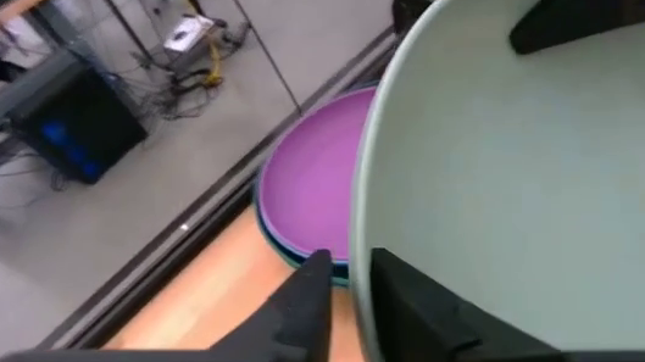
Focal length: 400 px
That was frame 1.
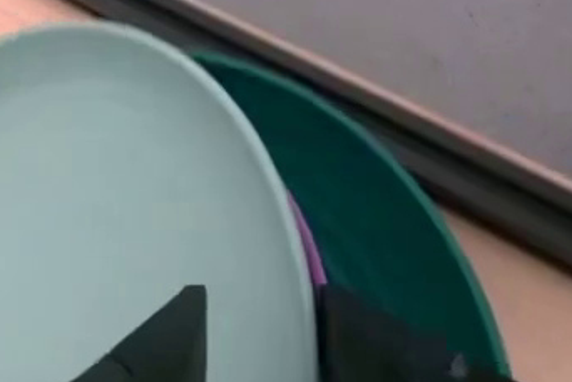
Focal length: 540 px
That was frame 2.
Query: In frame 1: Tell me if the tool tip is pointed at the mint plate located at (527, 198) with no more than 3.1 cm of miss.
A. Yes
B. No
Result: B.
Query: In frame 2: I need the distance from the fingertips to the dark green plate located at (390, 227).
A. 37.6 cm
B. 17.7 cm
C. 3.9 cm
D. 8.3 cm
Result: D.
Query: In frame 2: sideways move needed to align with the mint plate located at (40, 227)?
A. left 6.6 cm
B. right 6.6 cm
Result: A.
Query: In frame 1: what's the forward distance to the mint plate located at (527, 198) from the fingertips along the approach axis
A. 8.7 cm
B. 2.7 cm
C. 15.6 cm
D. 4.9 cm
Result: D.
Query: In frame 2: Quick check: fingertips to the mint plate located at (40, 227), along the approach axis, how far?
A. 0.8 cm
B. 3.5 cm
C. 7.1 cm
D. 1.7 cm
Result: C.
